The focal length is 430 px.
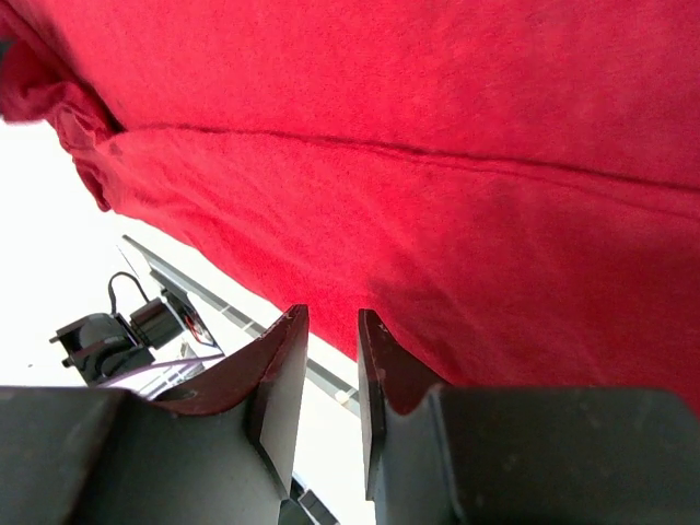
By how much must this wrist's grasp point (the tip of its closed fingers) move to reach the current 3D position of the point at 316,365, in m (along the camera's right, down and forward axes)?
(-0.017, 0.051, 0.151)

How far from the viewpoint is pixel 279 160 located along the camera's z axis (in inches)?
6.00

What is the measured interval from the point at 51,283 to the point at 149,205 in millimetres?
616

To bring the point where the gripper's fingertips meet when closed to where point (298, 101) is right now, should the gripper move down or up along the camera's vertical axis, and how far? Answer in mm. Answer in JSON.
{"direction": "up", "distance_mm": 69}

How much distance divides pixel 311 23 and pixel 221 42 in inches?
2.04

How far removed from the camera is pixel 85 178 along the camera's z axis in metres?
0.47

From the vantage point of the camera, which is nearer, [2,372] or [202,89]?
[202,89]

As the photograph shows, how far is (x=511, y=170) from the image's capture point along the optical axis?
0.09 metres

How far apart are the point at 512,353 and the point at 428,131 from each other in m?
0.07

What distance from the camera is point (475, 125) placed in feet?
0.30

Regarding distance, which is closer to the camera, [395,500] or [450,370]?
[395,500]

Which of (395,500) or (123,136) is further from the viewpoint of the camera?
(123,136)

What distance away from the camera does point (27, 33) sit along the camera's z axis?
0.33 m

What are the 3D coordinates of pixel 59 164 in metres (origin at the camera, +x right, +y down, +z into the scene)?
(-0.496, -0.178, 0.722)

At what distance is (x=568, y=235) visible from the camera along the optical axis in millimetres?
86

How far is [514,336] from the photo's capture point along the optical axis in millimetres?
116

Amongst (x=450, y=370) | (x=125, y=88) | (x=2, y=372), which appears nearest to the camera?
(x=450, y=370)

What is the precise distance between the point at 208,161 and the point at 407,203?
0.12m

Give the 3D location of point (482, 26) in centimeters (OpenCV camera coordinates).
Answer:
(2.4, -4.4, 7.7)

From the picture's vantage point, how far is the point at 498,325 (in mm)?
118

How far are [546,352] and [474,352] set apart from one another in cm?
2.6

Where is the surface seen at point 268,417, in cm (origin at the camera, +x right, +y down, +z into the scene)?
(-1.6, 2.9, 8.4)

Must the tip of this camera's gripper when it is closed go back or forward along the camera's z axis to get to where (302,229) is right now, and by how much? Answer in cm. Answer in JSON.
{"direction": "forward", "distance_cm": 2.6}

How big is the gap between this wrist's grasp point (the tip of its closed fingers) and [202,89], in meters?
0.11

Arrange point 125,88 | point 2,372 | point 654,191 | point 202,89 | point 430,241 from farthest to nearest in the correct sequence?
point 2,372, point 125,88, point 202,89, point 430,241, point 654,191

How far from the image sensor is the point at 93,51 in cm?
26.1

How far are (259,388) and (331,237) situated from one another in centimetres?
9.1
